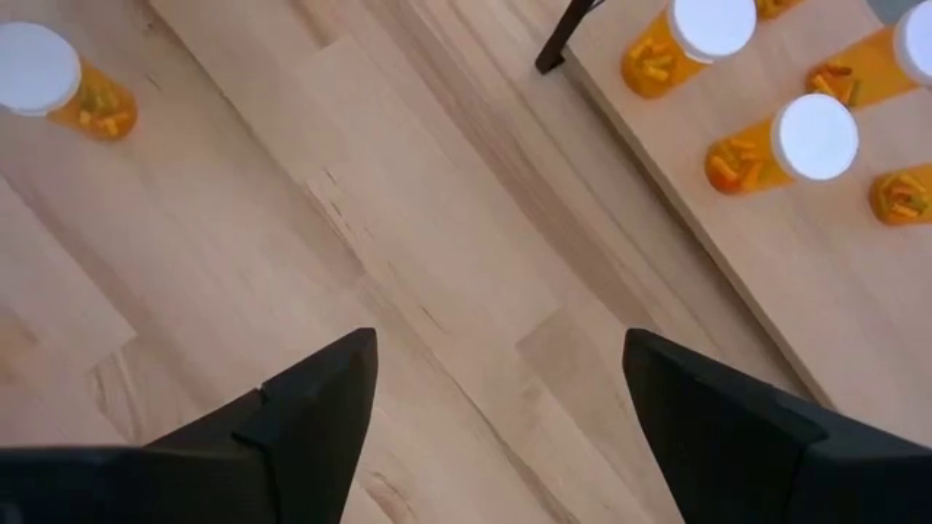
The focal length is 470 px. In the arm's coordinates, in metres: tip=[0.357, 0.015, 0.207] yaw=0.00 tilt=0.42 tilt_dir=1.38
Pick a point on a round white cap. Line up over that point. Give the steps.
Round white cap: at (714, 24)
Where the gripper would land: (452, 310)
Error right in the picture ≈ 0.126 m
Error up in the picture ≈ 0.149 m
Picture right, in the arm's axes = (cos(yaw), sin(yaw)) = (cos(0.00), sin(0.00)) = (1.000, 0.000)
Picture up, in the arm's axes = (-sin(yaw), cos(yaw)) = (0.000, 1.000)
Move = error right · picture right + error up · picture up = 0.126 · (1.000, 0.000) + 0.149 · (0.000, 1.000) = (0.126, 0.149) m
Target = tip + move = (0.357, 0.015) + (0.126, 0.149) = (0.483, 0.164) m
Length of the move = √(0.126² + 0.149²) = 0.195 m
Lined up before the move (within 0.02 m)? 0.195 ≥ 0.02, so no
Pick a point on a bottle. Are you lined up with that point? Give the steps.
Bottle: at (56, 88)
Where the gripper would land: (452, 310)
Error right in the picture ≈ -0.209 m
Error up in the picture ≈ 0.117 m
Picture right, in the arm's axes = (cos(yaw), sin(yaw)) = (cos(0.00), sin(0.00)) = (1.000, 0.000)
Picture up, in the arm's axes = (-sin(yaw), cos(yaw)) = (0.000, 1.000)
Move = error right · picture right + error up · picture up = -0.209 · (1.000, 0.000) + 0.117 · (0.000, 1.000) = (-0.209, 0.117) m
Target = tip + move = (0.357, 0.015) + (-0.209, 0.117) = (0.148, 0.132) m
Length of the move = √((-0.209)² + 0.117²) = 0.240 m
Lined up (within 0.02 m)? 0.240 ≥ 0.02, so no
